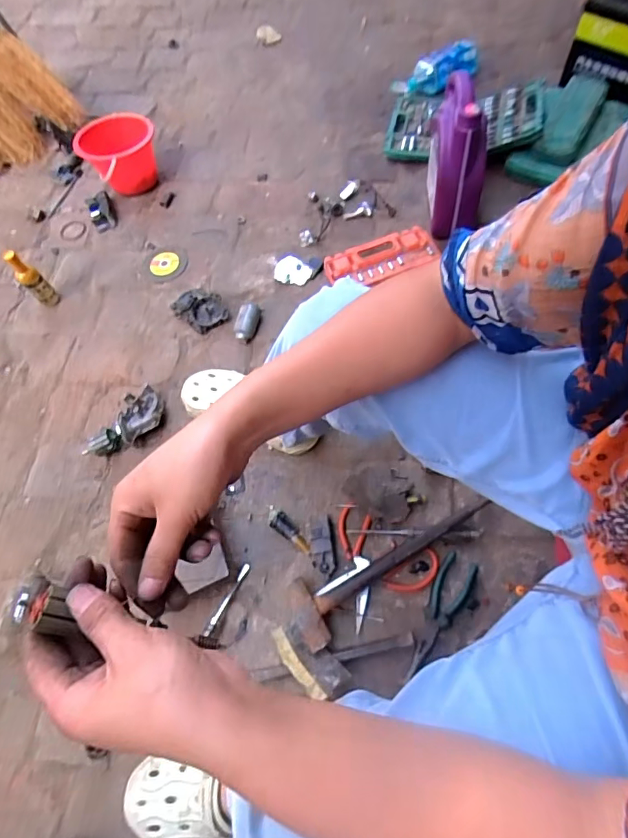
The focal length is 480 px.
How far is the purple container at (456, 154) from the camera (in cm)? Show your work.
Opposite edges: (460, 70), (444, 240)
Actual span across the line of sight ~ 35.4 cm
Span in the image = sqrt((460 - 444)**2 + (240 - 70)**2) = 171 px
Depth = focal length * actual span / span in the image = 480 * 35.4 / 171 = 99.4 cm
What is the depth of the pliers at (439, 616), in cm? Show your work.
Opposite edges: (449, 552), (417, 673)
Actual span across the line of sight ~ 19.2 cm
Span in the image = sqrt((449 - 417)**2 + (673 - 552)**2) = 125 px
Depth = focal length * actual span / span in the image = 480 * 19.2 / 125 = 73.7 cm
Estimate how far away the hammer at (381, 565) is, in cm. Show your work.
Opposite edges: (309, 648), (481, 499)
Actual span across the line of sight ~ 36.0 cm
Span in the image = sqrt((481 - 309)**2 + (648 - 499)**2) = 228 px
Depth = focal length * actual span / span in the image = 480 * 36.0 / 228 = 75.8 cm
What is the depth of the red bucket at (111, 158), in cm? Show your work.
Opposite edges: (73, 149), (155, 149)
Actual span across the line of sight ~ 19.6 cm
Span in the image = 155 - 73 = 82 px
Depth = focal length * actual span / span in the image = 480 * 19.6 / 82 = 114.7 cm
